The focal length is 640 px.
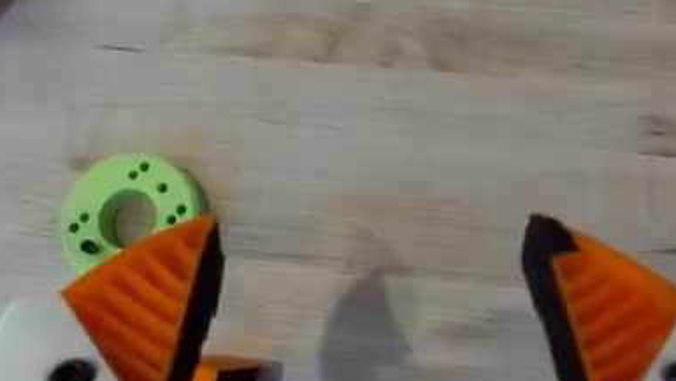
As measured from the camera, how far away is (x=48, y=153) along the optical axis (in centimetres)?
44.4

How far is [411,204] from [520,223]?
0.069 metres

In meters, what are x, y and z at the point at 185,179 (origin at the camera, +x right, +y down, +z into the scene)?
(-0.095, -0.006, 0.407)

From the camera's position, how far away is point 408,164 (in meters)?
0.411

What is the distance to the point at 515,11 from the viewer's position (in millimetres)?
427

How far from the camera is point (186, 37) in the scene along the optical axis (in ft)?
1.483

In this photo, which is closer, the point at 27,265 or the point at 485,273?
the point at 485,273

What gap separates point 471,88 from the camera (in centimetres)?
41.8

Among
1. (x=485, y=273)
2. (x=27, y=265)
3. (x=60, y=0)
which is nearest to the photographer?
(x=485, y=273)

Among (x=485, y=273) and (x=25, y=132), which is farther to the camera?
(x=25, y=132)

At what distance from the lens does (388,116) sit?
0.421 m

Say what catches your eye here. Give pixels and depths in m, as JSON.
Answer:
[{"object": "disc", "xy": [129, 216], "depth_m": 0.423}]

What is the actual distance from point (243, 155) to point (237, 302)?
96mm

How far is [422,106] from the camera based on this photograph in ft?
1.376

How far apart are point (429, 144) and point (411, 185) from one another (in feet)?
0.095

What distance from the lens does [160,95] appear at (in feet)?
1.457

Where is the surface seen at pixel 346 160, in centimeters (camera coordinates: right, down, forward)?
(0.6, -1.9, 41.7)

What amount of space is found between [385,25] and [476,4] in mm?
63
